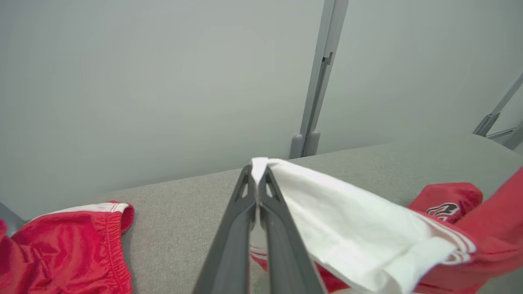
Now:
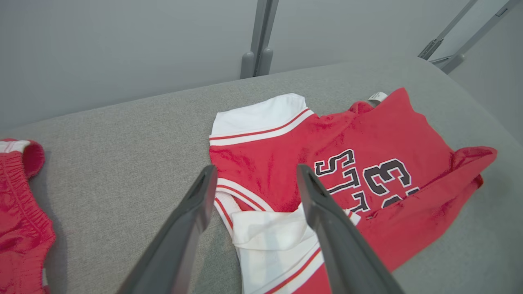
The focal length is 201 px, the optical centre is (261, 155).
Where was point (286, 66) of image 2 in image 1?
[333, 145]
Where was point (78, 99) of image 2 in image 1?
[158, 170]
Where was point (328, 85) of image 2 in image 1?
[378, 164]
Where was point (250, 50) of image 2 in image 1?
[299, 133]
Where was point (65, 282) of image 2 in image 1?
out of view
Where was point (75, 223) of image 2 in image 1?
[147, 281]
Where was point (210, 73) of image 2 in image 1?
[264, 152]
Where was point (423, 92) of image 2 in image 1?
[485, 170]
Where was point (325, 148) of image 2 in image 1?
hidden
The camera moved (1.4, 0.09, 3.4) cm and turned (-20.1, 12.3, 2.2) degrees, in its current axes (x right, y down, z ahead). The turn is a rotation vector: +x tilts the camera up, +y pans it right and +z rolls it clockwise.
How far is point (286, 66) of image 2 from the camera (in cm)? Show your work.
Match in image 1: (333, 145)
Lens distortion: small
With the camera's turn undone = (333, 145) rotated by (20.1, -12.3, -2.2) degrees = (289, 70)
Parallax in y = 70 − 66 = 4 px, too small to triangulate
Depth by eye ≈ 72.3 cm
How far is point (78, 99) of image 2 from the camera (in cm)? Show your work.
Match in image 1: (158, 170)
Lens distortion: too large to triangulate
Depth by eye ≈ 47.8 cm
